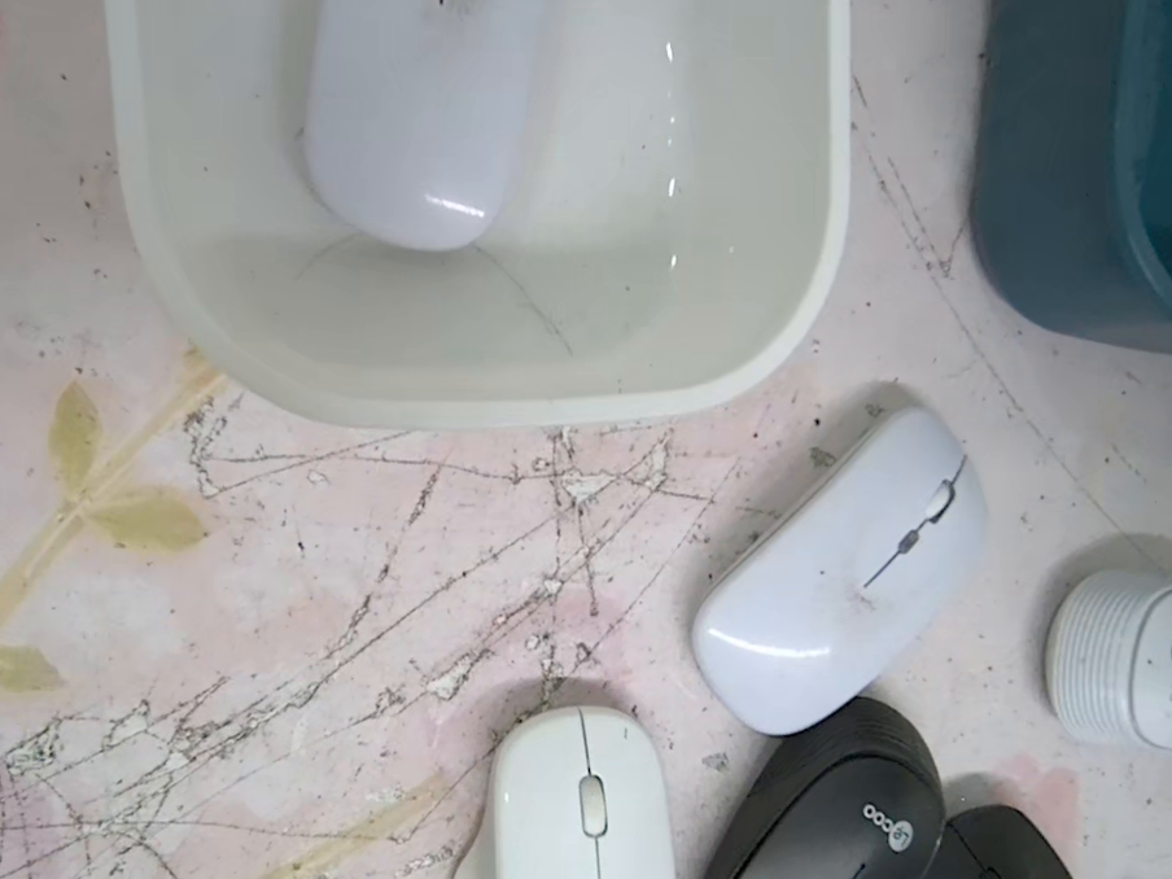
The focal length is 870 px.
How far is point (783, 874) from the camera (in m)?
0.270
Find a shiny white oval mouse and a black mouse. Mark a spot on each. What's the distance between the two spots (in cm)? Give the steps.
Shiny white oval mouse: at (823, 604), depth ~ 26.5 cm
Black mouse: at (831, 831), depth ~ 26.8 cm
Offset across the image ~ 6.6 cm
Depth offset = 26.8 - 26.5 = 0.3 cm
Total distance = sqrt(offset across the image**2 + depth offset**2) = sqrt(6.6**2 + 0.3**2) = 6.6 cm
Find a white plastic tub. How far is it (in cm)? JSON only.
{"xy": [642, 285], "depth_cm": 26.4}
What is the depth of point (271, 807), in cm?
25.1
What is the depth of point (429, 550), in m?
0.258
